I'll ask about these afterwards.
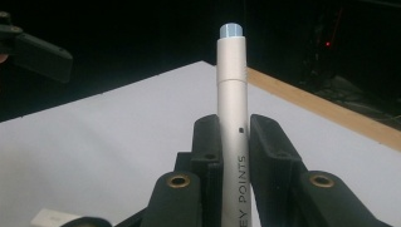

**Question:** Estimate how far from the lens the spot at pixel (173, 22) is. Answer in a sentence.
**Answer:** In this image, the depth of the spot at pixel (173, 22) is roughly 121.3 cm.

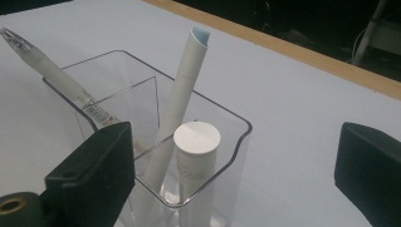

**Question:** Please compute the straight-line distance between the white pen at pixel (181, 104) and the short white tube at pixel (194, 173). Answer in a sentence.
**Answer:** The vector from the white pen at pixel (181, 104) to the short white tube at pixel (194, 173) has a length of 4.3 cm.

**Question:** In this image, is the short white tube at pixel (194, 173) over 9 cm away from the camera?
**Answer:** yes

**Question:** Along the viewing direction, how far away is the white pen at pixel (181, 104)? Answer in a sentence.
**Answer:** The distance between the lens and the white pen at pixel (181, 104) is 16.9 cm.

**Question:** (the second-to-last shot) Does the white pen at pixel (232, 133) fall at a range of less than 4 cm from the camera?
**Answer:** no

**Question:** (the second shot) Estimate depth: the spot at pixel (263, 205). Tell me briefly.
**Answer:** The depth of the spot at pixel (263, 205) is 22.5 cm.

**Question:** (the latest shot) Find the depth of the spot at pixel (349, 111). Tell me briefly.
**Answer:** The spot at pixel (349, 111) sits 33.4 cm from the camera.

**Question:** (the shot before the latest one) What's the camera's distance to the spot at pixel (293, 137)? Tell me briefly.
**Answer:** The depth of the spot at pixel (293, 137) is 41.0 cm.

